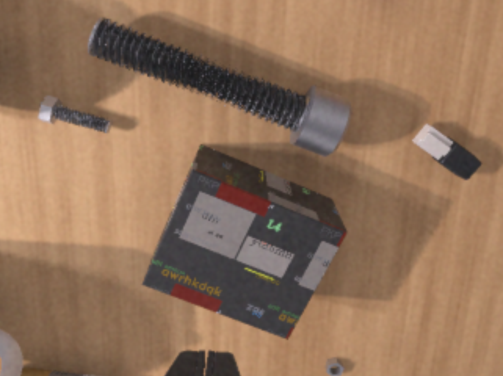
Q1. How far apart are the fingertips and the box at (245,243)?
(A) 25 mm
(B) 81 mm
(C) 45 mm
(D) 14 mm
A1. B

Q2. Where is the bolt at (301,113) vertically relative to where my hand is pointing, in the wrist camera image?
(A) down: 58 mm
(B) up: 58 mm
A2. B

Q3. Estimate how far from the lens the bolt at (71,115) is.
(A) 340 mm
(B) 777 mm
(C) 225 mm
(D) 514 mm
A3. C

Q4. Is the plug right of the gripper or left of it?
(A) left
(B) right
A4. B

